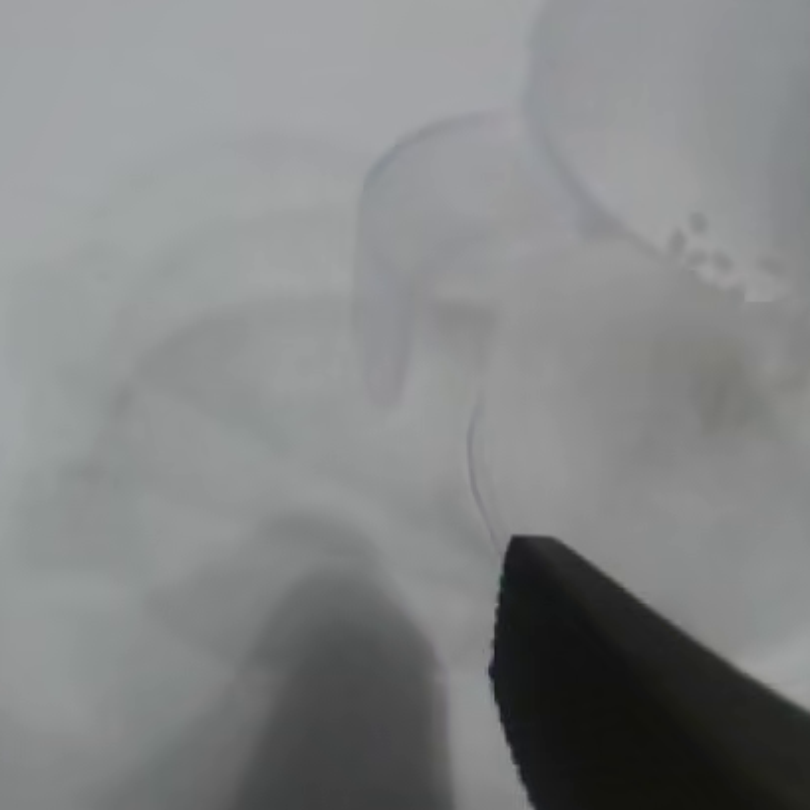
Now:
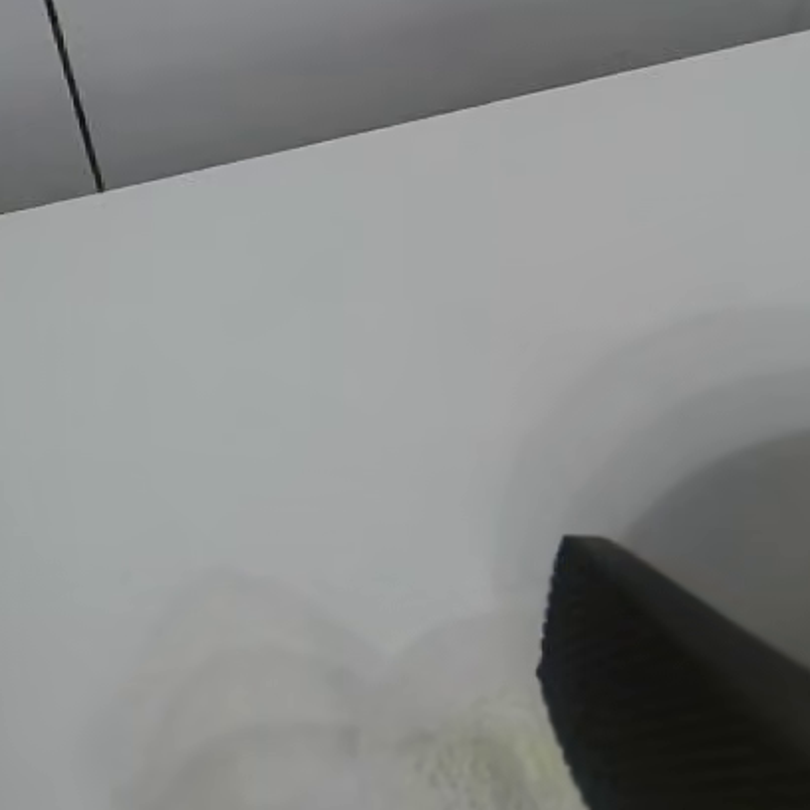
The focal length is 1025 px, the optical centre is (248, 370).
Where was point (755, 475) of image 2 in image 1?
out of view
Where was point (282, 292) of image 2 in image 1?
out of view
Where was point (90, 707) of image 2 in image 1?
[45, 299]
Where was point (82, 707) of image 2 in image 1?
[33, 298]
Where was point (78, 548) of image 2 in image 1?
[54, 117]
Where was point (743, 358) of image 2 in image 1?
out of view
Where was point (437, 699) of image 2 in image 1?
[593, 314]
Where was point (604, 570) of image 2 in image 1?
on the gripper
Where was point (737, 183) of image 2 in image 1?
out of view
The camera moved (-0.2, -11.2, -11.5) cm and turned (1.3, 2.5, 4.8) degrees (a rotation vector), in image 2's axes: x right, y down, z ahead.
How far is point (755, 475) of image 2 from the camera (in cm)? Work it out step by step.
In image 1: out of view, so can't triangulate
Estimated depth: about 35.0 cm
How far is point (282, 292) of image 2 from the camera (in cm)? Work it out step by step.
In image 1: out of view, so can't triangulate
Estimated depth: about 42.1 cm
